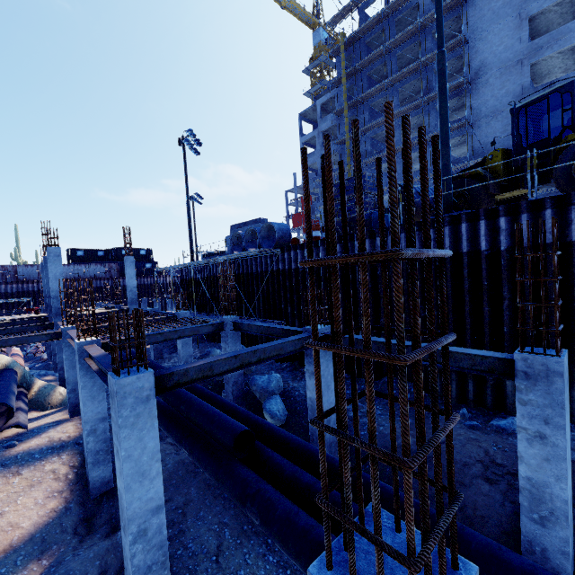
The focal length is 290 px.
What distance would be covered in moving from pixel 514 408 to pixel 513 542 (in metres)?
4.11

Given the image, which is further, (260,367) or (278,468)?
(260,367)

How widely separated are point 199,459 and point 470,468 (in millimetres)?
6704

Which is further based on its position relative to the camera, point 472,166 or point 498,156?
point 472,166

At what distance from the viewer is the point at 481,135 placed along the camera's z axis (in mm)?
28422

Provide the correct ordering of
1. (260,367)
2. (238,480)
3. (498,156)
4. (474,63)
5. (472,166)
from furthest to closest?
(474,63) → (260,367) → (472,166) → (498,156) → (238,480)

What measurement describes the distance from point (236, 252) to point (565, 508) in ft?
61.9

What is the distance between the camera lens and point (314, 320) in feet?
4.65

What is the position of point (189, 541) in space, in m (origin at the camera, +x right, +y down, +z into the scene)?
(-2.37, 6.12, 6.93)

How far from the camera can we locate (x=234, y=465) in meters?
6.73

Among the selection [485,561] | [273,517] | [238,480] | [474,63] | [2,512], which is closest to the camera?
[485,561]

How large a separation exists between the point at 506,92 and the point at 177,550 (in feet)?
128

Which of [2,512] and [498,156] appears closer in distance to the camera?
[2,512]

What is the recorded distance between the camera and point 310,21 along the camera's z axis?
5506 centimetres

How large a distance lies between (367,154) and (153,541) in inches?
1631

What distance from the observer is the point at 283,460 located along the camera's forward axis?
6.83 meters

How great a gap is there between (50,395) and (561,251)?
22.3 metres

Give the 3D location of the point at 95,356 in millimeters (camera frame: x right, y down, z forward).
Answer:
(-4790, 1716, 7180)

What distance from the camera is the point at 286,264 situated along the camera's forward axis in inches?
610

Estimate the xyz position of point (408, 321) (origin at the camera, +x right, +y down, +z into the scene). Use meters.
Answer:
(4.50, 1.25, 10.70)

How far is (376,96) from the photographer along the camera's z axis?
36156 mm

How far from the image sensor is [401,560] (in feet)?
3.68

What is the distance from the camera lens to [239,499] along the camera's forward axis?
6.04 m
